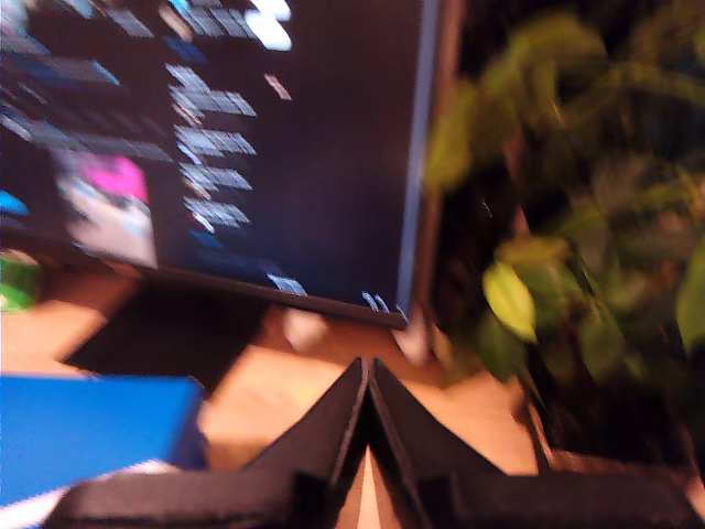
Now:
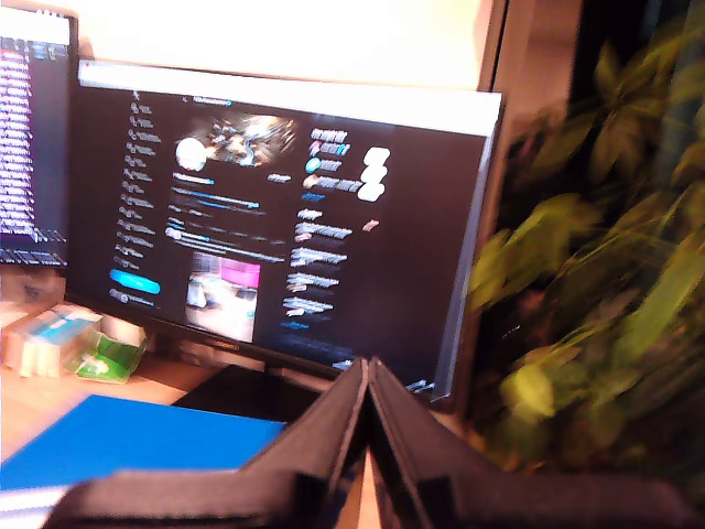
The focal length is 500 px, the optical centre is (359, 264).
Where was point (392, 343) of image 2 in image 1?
[330, 248]
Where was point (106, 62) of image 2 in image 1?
out of view
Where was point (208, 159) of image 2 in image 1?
[31, 13]
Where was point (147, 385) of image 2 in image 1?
[61, 313]
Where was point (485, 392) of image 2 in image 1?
[452, 283]
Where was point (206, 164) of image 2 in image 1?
[30, 22]
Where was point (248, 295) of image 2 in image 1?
[136, 203]
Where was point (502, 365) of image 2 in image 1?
[473, 255]
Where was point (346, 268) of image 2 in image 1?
[256, 153]
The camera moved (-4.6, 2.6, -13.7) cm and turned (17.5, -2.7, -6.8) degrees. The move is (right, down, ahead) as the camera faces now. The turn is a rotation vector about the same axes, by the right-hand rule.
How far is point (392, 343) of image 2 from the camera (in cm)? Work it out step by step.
In image 1: (330, 248)
Lens distortion: small
Corrected for the turn = (330, 248) rotated by (-17.5, 2.7, 6.8) degrees = (346, 402)
Disparity in y = 402 - 343 = 59 px
Pixels from centre = 402 - 264 = 138 px
Depth = (focal length · move down - pixels from centre · move ahead) / disparity = (500 · 2.6 - 138 · (-13.7)) / 59 = (1300 - (-1890.6)) / 59 = 3190.6 / 59 = 54.1 cm
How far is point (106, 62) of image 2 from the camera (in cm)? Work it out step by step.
In image 1: out of view, so can't triangulate
Depth ≈ 63.9 cm
